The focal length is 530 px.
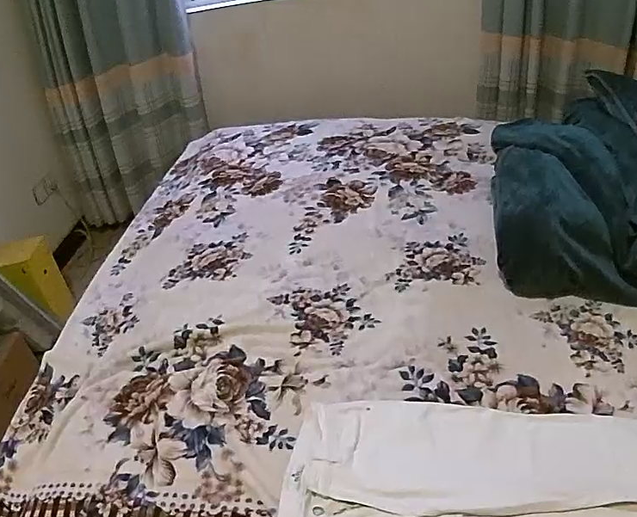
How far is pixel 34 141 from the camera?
2126mm

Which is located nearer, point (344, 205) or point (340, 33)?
point (344, 205)

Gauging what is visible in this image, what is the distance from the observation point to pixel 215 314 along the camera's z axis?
111.7cm

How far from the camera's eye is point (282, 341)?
3.353 ft

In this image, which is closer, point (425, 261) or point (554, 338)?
point (554, 338)

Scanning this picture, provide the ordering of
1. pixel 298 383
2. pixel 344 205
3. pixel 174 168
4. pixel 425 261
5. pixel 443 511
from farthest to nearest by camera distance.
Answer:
pixel 174 168, pixel 344 205, pixel 425 261, pixel 298 383, pixel 443 511

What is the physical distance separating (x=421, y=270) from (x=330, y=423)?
0.438 m

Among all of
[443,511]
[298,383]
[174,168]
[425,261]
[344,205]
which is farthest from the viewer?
[174,168]

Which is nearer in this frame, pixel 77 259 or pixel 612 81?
pixel 612 81

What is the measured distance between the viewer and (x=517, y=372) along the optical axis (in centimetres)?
87.9

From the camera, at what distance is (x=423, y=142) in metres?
1.647

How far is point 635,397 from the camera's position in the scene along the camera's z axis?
0.789 m

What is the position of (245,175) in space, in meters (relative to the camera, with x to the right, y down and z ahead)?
(-0.232, -0.265, 1.642)

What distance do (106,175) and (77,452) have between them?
1689 mm

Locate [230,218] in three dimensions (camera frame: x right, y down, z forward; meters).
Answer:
(-0.244, -0.117, 1.443)

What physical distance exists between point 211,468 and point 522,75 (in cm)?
169.4

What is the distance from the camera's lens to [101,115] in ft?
7.085

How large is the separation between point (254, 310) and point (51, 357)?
0.516m

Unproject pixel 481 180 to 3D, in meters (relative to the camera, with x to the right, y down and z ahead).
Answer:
(0.445, -0.232, 1.420)

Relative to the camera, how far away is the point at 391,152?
5.284 ft

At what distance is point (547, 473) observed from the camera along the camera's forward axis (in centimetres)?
70.5

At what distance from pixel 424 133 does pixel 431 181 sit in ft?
1.045

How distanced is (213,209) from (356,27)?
962mm
